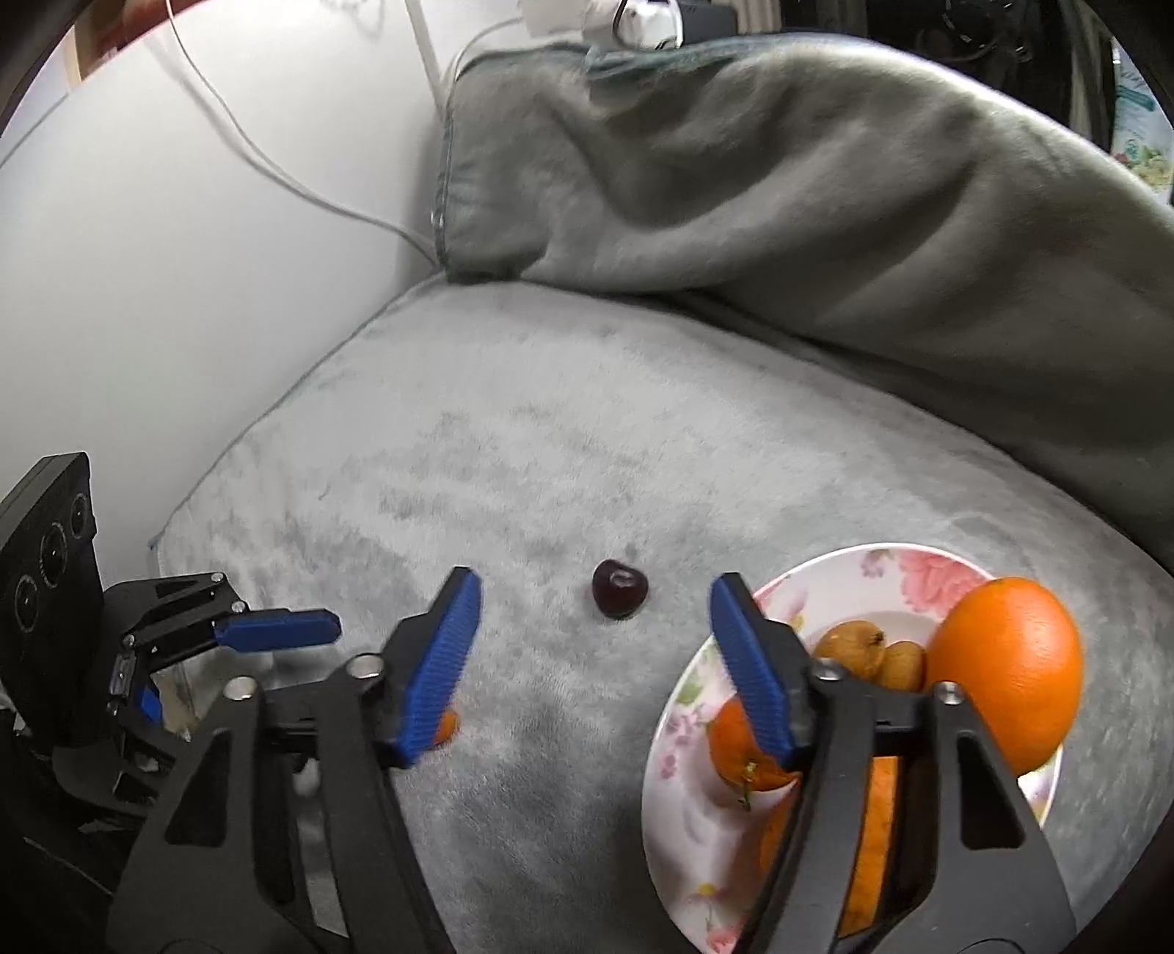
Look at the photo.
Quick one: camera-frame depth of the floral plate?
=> Roughly 0.144 meters from the viewpoint.
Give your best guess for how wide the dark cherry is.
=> Around 0.024 meters, I'd say.
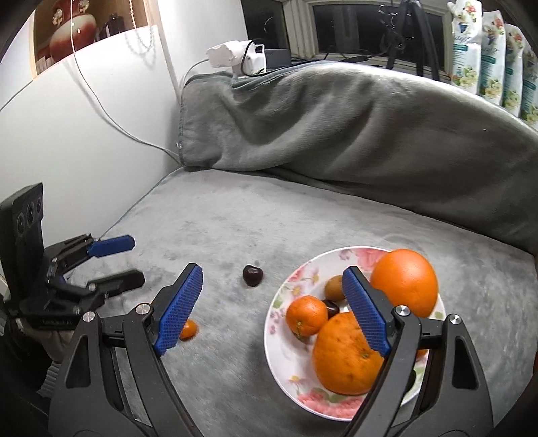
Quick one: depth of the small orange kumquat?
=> Roughly 0.184 meters from the viewpoint.
